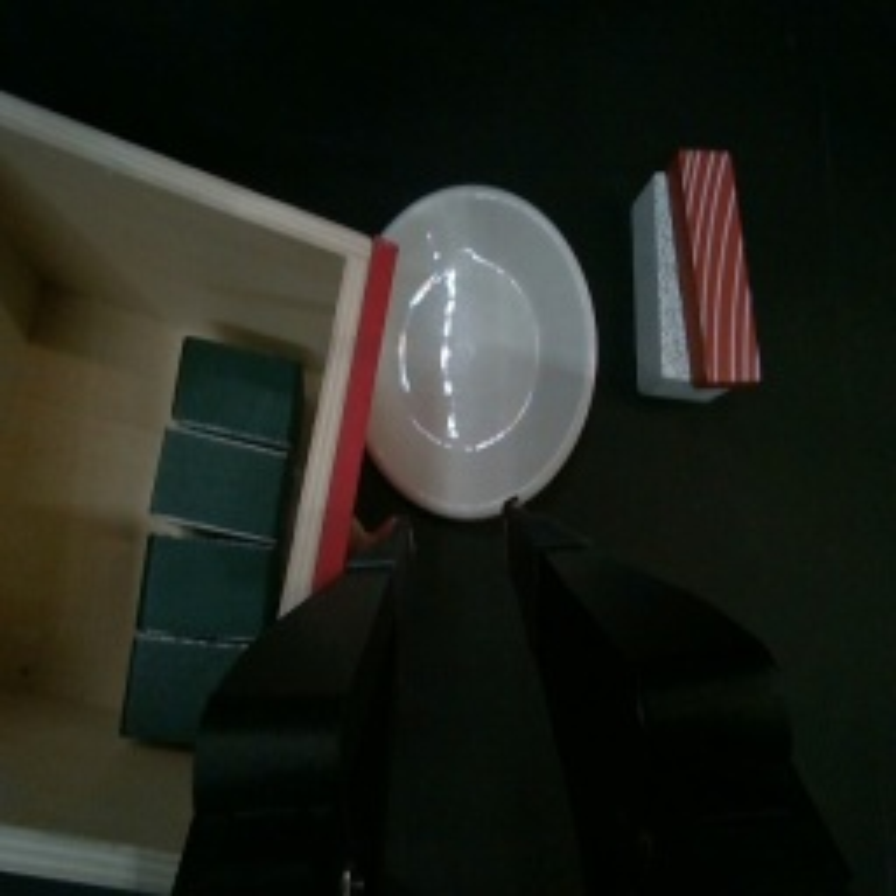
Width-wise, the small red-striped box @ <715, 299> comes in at 3 centimeters.
